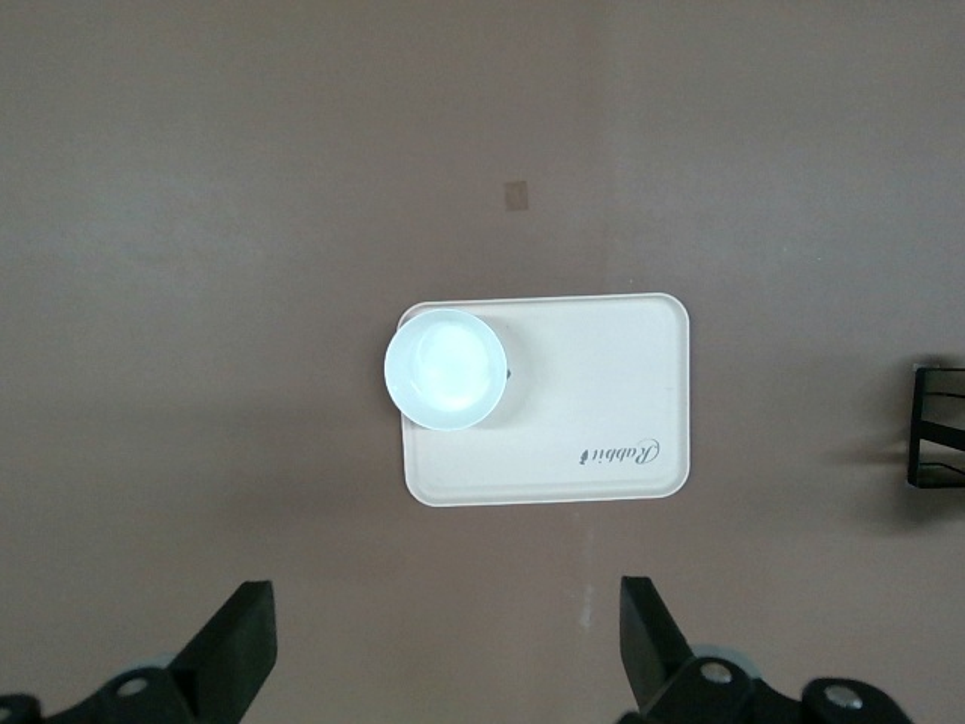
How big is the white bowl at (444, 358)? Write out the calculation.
True size ≈ 12.2 cm
Opposite edges: (446, 309), (446, 430)
Size in the image = 430 - 309 = 121 px
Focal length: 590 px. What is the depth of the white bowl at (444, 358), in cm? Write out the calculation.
Depth = focal length * true size / size in the image = 590 * 12.2 / 121 = 59.5 cm
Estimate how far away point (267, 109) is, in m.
0.595
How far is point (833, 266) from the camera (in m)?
0.611
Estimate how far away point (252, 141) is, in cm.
59.9
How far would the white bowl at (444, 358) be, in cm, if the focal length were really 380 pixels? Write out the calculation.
Depth = focal length * true size / size in the image = 380 * 12.2 / 121 = 38.3 cm
